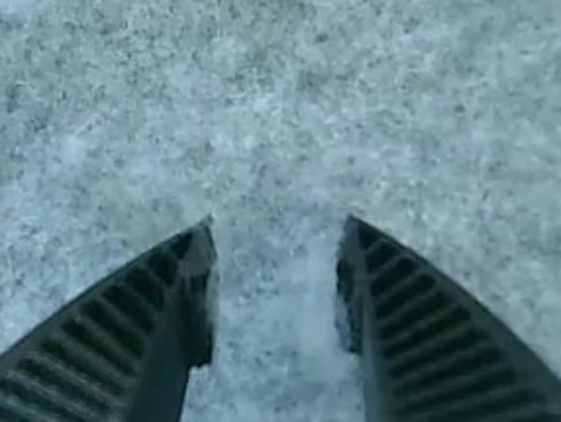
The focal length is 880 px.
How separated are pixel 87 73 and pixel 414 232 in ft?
0.189

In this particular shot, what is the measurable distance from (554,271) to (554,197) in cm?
1.0

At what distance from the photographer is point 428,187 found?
12.6cm

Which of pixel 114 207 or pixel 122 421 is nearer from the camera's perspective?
pixel 122 421

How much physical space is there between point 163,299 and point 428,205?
39 millimetres

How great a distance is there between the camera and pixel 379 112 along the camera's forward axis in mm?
127

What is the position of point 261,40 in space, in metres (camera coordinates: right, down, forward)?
(-0.003, -0.025, 0.130)

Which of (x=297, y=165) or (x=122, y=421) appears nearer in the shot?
(x=122, y=421)

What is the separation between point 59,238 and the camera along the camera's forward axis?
0.147 metres

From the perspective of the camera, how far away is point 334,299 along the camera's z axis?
13.3cm

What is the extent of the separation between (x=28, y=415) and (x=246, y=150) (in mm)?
54

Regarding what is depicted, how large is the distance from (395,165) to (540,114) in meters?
0.021

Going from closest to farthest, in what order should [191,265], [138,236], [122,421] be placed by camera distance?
[122,421] → [191,265] → [138,236]

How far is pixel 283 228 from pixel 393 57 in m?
0.030

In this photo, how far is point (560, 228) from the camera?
0.122 metres

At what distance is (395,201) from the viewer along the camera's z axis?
128mm

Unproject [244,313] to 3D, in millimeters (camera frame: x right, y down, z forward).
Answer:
(-6, 16, 139)

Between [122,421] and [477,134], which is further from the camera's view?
[477,134]

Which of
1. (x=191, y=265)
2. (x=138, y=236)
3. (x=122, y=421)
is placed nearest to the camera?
(x=122, y=421)

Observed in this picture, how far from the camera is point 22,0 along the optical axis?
5.61 inches

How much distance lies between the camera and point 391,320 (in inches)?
4.24

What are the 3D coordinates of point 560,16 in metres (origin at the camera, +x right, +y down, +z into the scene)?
(0.037, -0.026, 0.117)

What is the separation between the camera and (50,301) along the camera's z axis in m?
0.149
